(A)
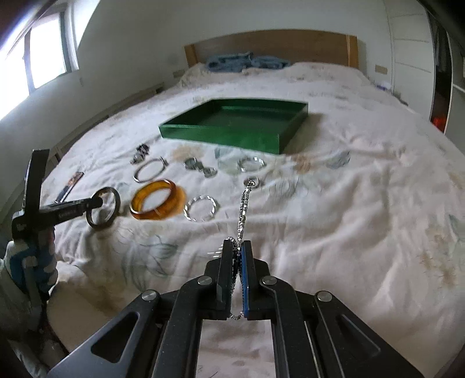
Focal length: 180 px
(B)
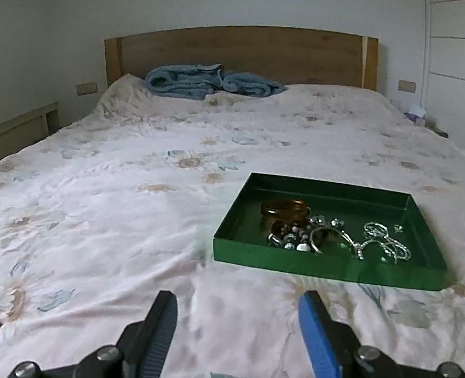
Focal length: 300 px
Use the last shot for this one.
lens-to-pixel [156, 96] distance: 148.4 centimeters
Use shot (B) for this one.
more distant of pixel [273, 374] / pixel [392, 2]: pixel [392, 2]
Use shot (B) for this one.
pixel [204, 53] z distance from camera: 173.1 centimeters
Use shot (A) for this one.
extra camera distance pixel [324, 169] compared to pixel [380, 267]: 10.0 centimeters
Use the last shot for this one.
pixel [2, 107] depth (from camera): 124.5 centimeters
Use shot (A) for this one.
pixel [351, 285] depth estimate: 11.6 centimeters
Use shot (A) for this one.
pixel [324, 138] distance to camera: 28.2 centimeters
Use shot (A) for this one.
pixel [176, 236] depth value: 17.7 centimeters
